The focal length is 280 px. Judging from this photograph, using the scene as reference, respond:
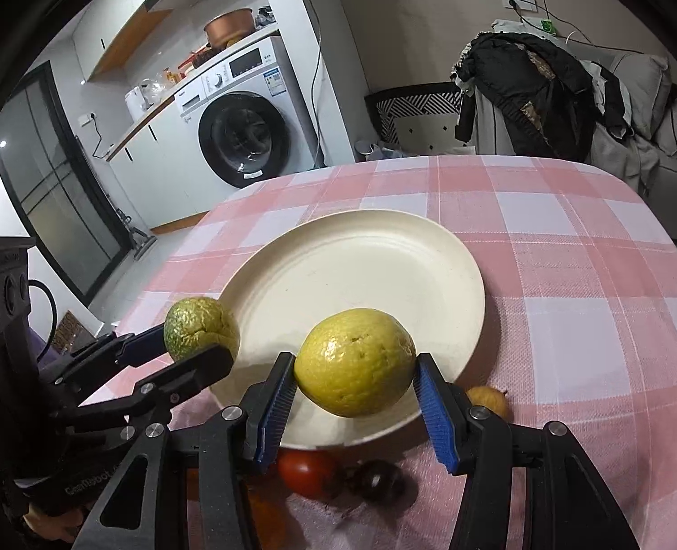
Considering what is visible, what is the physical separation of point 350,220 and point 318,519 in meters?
0.227

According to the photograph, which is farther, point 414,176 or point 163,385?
point 414,176

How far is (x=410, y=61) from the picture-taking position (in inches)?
41.82

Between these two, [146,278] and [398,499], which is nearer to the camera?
[398,499]

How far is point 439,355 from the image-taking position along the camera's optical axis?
14.4 centimetres

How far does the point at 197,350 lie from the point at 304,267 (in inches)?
5.34

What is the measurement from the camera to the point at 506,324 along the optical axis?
14.8cm

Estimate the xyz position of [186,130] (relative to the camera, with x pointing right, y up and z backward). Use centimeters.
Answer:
(-81.8, 78.2, -116.7)

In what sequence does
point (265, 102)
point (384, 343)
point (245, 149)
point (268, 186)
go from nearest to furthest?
point (384, 343)
point (268, 186)
point (265, 102)
point (245, 149)

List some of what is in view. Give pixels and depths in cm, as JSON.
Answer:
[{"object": "tomato", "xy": [307, 472], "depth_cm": 10.0}, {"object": "yellow fruit", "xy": [355, 361], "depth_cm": 9.4}]

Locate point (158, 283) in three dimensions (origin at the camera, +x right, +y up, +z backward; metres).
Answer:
(-0.266, -0.007, -0.343)

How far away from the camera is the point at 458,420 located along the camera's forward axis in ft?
0.227

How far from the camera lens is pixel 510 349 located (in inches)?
5.36

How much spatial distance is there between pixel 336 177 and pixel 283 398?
349mm

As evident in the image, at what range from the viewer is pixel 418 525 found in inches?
3.36

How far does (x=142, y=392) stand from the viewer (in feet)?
0.290

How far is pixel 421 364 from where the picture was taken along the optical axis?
103 millimetres

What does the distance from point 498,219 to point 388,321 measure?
186mm
